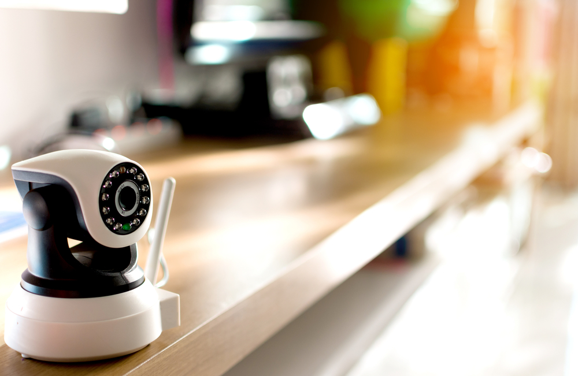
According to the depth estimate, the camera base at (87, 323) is 50.6 cm from the camera.
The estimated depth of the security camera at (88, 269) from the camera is 51.2 cm.
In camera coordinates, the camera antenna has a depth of 57.8 cm.
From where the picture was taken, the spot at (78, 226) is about 51.0 cm away.
